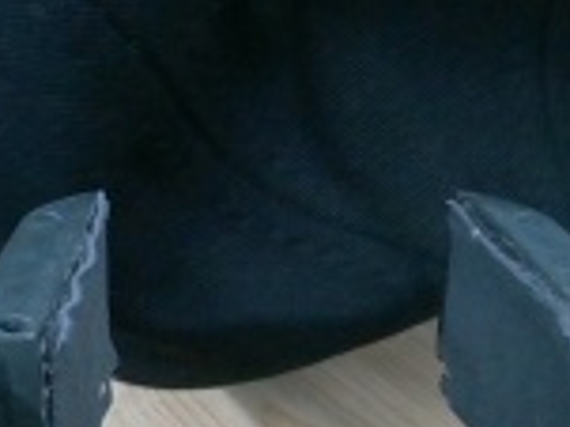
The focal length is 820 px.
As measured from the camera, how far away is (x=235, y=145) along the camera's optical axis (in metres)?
0.136

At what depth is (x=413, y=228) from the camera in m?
0.149

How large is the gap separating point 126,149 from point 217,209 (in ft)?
0.064

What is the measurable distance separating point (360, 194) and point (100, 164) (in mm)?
46

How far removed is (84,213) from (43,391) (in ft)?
0.097

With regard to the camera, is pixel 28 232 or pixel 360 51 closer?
pixel 28 232

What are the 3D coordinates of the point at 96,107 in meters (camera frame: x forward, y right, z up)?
(0.125, -0.029, 0.016)

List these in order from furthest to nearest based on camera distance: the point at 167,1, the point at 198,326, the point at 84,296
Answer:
the point at 198,326 > the point at 167,1 > the point at 84,296

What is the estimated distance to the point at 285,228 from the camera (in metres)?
0.144

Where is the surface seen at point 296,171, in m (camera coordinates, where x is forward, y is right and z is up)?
(0.142, 0.002, 0.007)

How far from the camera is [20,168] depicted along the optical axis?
0.132 m

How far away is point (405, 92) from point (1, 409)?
9.5 centimetres

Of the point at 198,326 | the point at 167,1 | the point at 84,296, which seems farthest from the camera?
the point at 198,326

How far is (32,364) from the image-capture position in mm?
69

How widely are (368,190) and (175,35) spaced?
45 mm

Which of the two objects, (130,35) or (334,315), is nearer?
(130,35)

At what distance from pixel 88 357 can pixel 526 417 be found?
0.149 feet

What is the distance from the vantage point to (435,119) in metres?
0.147

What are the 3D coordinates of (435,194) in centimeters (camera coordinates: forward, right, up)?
(14.9, 2.6, 0.3)

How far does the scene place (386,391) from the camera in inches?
8.81

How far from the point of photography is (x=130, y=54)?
0.400ft

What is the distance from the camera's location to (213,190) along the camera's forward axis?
0.454ft

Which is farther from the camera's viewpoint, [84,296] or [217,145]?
[217,145]
